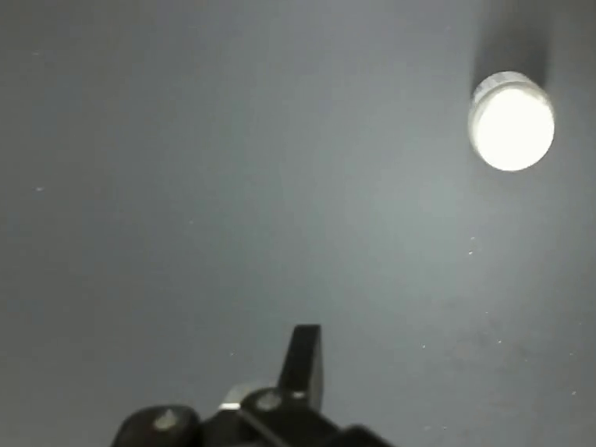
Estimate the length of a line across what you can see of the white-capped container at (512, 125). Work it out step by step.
Physical span ≈ 4.8 cm
Opposite edges: (468, 121), (554, 121)
Span in the image = 554 - 468 = 86 px
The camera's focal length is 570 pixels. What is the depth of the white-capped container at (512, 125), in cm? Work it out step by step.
Depth = focal length * physical span / span in the image = 570 * 4.8 / 86 = 31.8 cm
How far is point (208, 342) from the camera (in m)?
0.538
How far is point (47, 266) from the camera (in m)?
0.529
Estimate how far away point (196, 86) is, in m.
0.440
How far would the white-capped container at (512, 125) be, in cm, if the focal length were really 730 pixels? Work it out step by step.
Depth = focal length * physical span / span in the image = 730 * 4.8 / 86 = 40.7 cm
